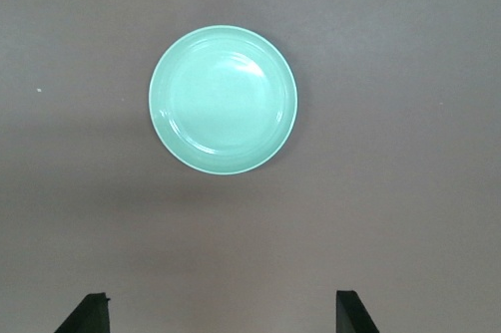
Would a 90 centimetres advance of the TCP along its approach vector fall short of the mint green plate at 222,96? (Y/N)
N
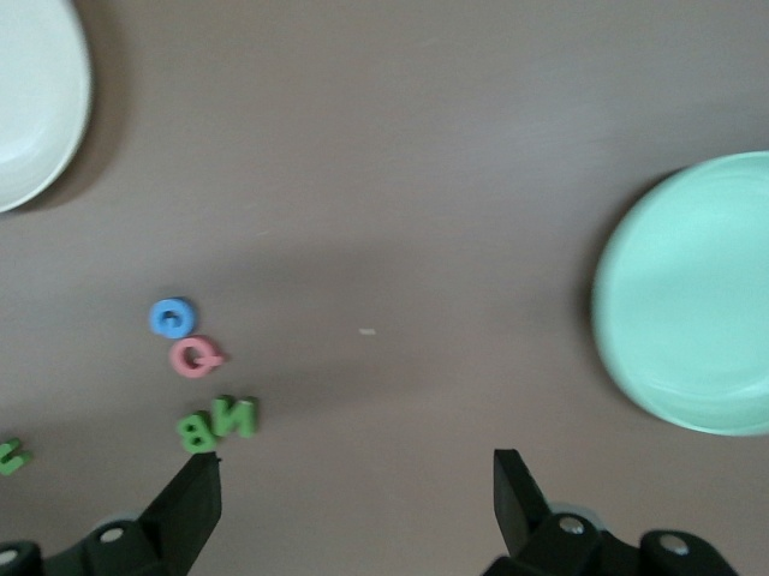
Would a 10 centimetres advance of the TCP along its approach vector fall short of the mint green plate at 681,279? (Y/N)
Y
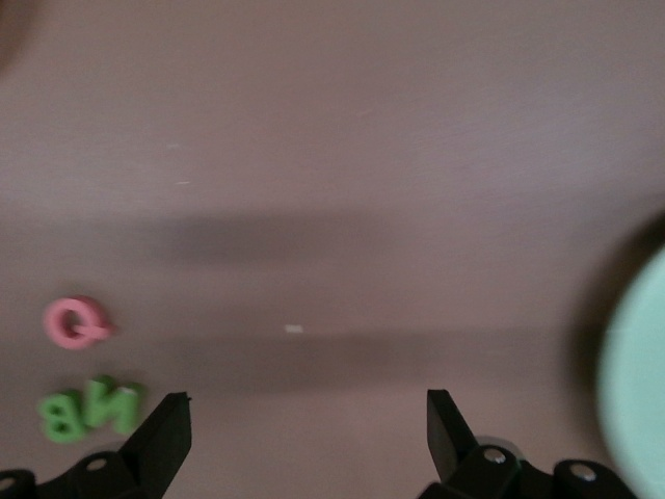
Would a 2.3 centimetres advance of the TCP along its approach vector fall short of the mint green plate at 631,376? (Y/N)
Y
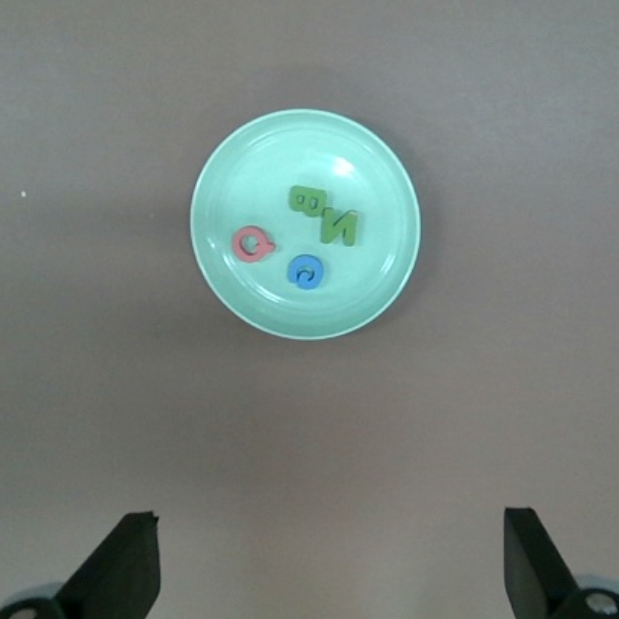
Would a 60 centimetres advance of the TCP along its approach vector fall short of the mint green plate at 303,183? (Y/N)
N
